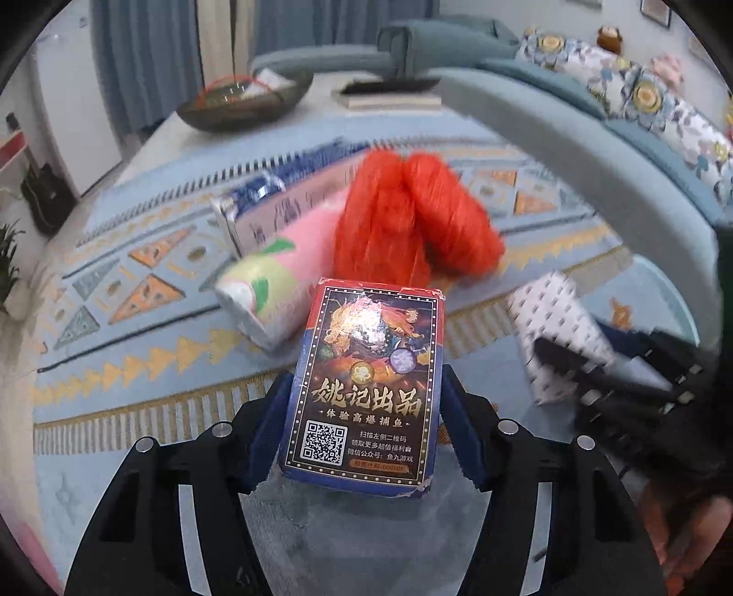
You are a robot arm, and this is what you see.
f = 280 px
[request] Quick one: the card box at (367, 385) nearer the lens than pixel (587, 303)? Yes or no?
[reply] yes
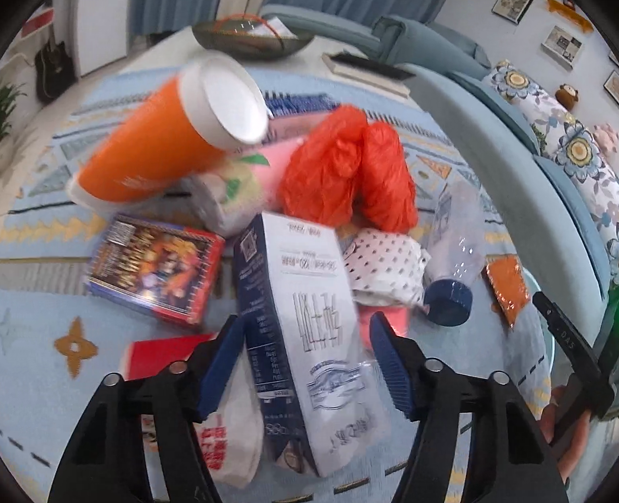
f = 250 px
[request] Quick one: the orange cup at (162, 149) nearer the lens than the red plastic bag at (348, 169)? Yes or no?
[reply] yes
